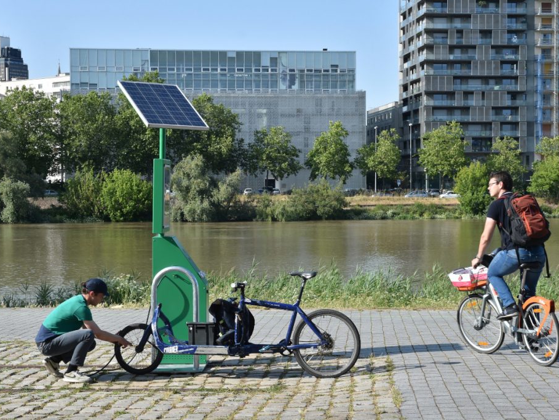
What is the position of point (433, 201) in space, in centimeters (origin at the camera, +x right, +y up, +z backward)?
(1570, 84, -7053)

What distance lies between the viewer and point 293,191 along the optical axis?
65.1 meters

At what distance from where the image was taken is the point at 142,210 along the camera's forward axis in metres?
63.5

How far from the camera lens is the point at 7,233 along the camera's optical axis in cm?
4681

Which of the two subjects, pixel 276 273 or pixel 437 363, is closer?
pixel 437 363

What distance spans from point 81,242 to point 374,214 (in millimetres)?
32161

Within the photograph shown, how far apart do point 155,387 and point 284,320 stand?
336 centimetres

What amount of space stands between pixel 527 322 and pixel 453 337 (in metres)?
1.41

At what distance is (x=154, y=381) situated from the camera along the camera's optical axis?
6821 mm

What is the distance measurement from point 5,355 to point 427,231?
42268 millimetres

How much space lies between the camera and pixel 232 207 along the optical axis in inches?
2514

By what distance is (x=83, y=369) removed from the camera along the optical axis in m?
7.13

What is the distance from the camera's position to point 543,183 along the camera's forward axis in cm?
7129

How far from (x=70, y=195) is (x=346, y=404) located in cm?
6163

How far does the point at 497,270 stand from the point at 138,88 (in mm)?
4584

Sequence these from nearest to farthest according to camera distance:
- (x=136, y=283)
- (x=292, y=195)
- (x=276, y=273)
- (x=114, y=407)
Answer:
(x=114, y=407), (x=136, y=283), (x=276, y=273), (x=292, y=195)

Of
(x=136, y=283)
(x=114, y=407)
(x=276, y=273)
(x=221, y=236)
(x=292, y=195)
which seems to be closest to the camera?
(x=114, y=407)

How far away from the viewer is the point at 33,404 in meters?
5.98

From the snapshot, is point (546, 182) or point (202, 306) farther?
point (546, 182)

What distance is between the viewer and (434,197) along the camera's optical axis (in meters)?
75.0

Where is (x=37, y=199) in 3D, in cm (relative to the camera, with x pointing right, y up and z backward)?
(-2153, 90, -6200)

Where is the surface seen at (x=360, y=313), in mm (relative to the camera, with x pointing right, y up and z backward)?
(1209, -1543, -10340)

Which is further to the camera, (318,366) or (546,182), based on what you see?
(546,182)
